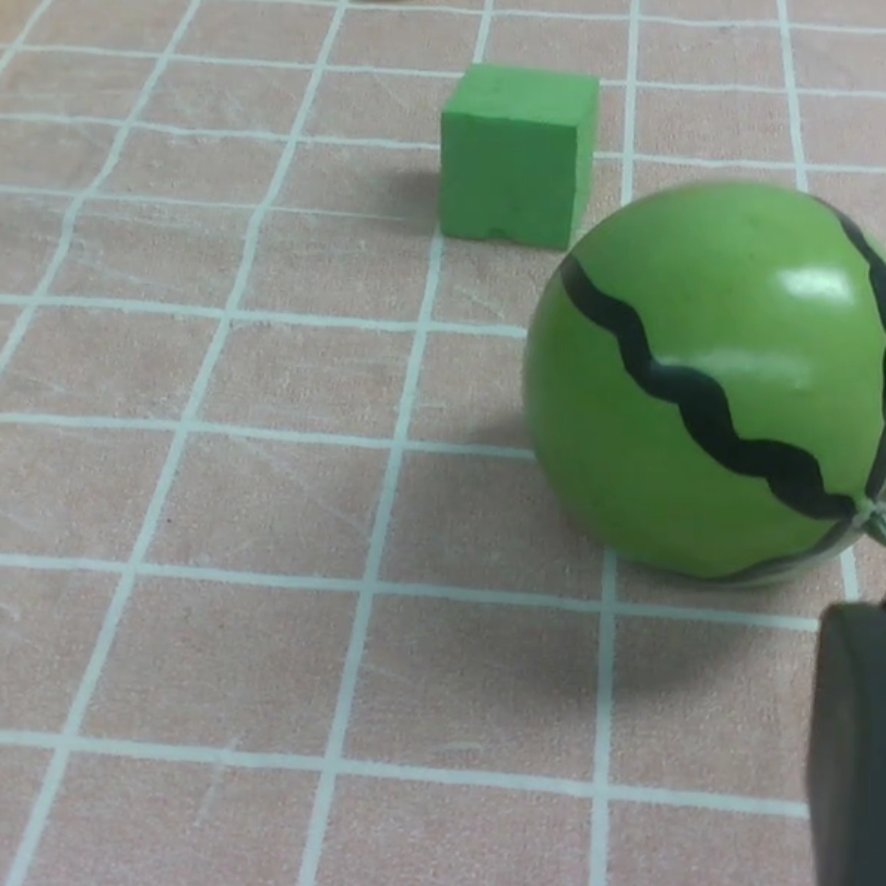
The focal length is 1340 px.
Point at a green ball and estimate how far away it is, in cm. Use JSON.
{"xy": [727, 379], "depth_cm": 22.8}
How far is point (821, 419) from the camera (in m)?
0.230
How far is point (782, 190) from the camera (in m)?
0.251
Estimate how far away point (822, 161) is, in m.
0.387
